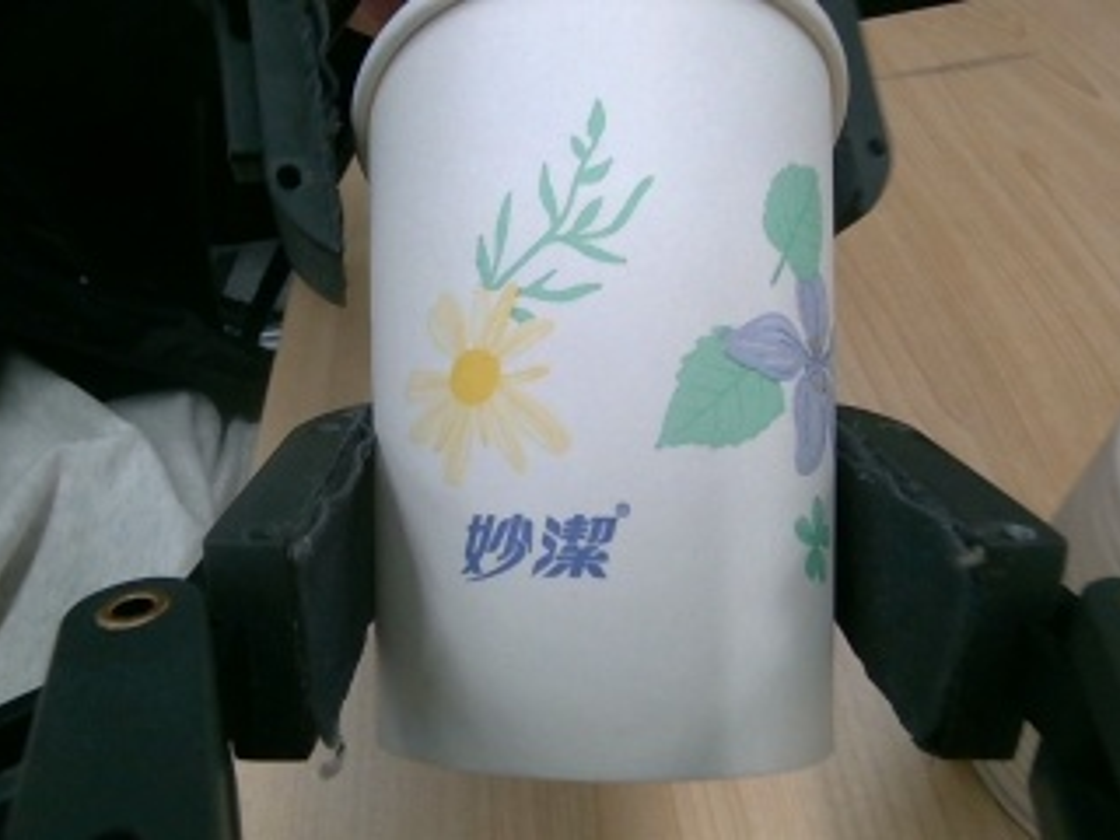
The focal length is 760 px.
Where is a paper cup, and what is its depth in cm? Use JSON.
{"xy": [600, 131], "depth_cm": 7.3}
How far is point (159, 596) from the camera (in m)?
0.065
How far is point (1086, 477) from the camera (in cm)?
14.1
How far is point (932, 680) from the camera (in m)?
0.070
